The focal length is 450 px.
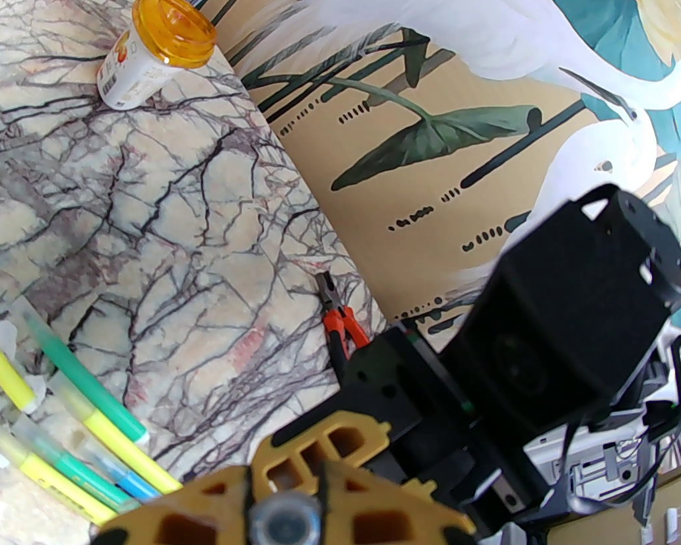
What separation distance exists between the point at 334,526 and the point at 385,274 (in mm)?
695

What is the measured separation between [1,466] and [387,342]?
233mm

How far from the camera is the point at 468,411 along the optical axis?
0.485 feet

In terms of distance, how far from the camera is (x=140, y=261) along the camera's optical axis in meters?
0.34

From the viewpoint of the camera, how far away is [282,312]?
484mm

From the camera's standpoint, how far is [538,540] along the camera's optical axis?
2485mm

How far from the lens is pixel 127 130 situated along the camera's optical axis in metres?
0.38

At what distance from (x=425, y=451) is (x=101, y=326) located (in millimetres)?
247

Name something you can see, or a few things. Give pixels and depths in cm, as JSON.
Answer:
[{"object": "pen cap", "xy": [285, 527], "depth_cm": 7.2}]

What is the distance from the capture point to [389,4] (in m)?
0.58

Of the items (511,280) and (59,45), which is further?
(59,45)

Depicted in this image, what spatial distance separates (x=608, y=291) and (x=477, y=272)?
648mm

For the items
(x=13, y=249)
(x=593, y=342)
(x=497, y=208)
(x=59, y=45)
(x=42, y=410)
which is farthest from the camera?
(x=497, y=208)

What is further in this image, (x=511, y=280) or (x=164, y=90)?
(x=164, y=90)

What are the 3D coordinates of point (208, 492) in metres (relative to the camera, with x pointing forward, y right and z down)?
(0.073, -0.024, 0.042)

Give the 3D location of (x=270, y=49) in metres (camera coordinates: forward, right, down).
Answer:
(0.653, -0.106, -0.367)

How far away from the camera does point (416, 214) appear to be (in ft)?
2.30

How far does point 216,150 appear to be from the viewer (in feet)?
1.65
